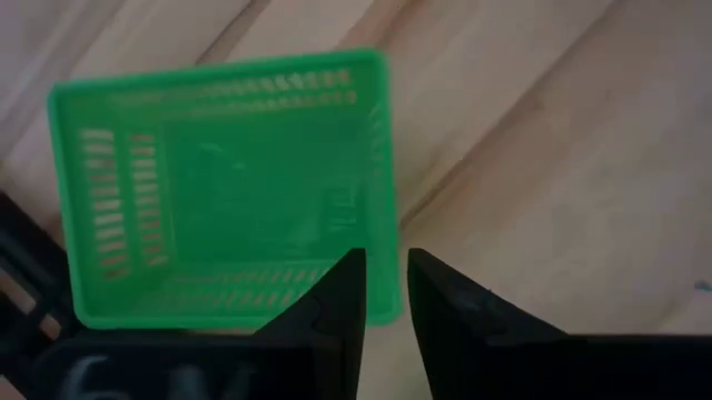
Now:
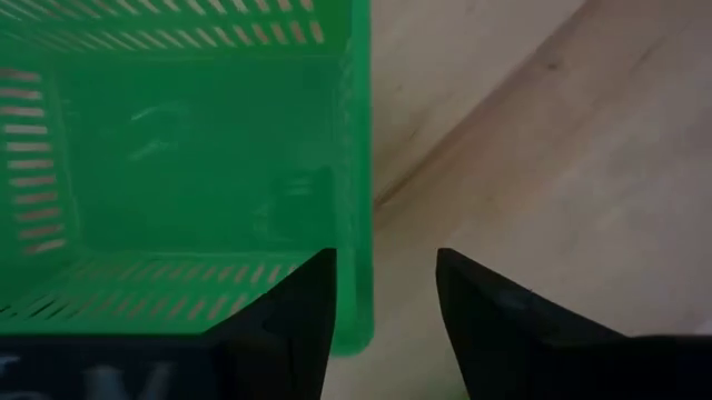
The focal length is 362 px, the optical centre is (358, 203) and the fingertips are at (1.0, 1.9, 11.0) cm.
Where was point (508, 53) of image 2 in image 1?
[502, 100]
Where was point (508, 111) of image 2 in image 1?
[507, 143]
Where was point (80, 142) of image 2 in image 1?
[178, 182]
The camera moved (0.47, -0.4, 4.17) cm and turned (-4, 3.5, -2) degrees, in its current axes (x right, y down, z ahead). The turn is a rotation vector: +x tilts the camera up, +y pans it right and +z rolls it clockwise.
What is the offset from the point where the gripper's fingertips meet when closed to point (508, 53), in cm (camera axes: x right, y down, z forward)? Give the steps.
Same point in image 1: (502, 100)
Lens distortion: small
Without the rotation = (502, 100) rotated by (4, -3.5, 2) degrees = (484, 80)
Parallax in y = 80 − 53 = 27 px
Pixels from centre = 80 − 203 = -123 px
Depth = (focal length × move down − pixels from centre × move ahead) / parallax = (362 × (-0.4) − (-123) × 4.17) / 27 = (-144.8 − (-512.91)) / 27 = 368.11 / 27 = 13.6 cm
Right of the camera = (x − centre x) × depth / focal length = (508 − 358) × 13.6 / 362 = 5.6 cm
Down from the camera = (y − centre y) × depth / focal length = (53 − 203) × 13.6 / 362 = -5.6 cm
Offset = (right, down, depth) − fingertips = (5.6, -5.6, 13.6) − (1.0, 1.9, 11.0) = (4.6, -7.5, 2.6) cm
Between the fingers? no
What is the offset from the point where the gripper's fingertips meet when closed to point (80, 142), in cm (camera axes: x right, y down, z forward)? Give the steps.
Same point in image 1: (178, 182)
Lens distortion: small
Without the rotation = (178, 182) rotated by (4, -3.5, 2) degrees = (149, 148)
Parallax in x = 149 − 80 = 69 px
Pixels from centre = 149 − 358 = -209 px
Depth = (focal length × move right − pixels from centre × move ahead) / parallax = (362 × 0.47 − (-209) × 4.17) / 69 = (170.14 − (-871.53)) / 69 = 1041.67 / 69 = 15.1 cm
Right of the camera ≈ -11.8 cm
Down from the camera ≈ -2.6 cm
Offset = (right, down, depth) − fingertips = (-11.8, -2.6, 15.1) − (1.0, 1.9, 11.0) = (-12.8, -4.5, 4.1) cm
Between the fingers? no
